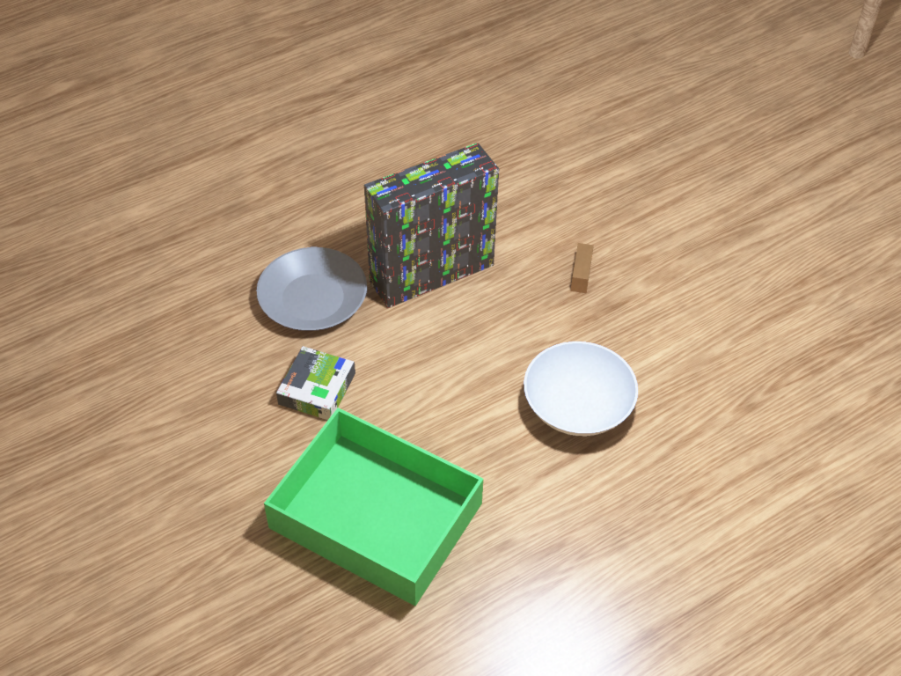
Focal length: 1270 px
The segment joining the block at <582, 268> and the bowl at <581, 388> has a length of 0.2 m.
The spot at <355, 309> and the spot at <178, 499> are 0.4 m apart.
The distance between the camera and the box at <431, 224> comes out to 1.7 m.
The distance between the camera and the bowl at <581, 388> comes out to 1.7 m.
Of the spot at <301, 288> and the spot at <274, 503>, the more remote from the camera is the spot at <301, 288>.
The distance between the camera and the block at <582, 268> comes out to 1.8 m.
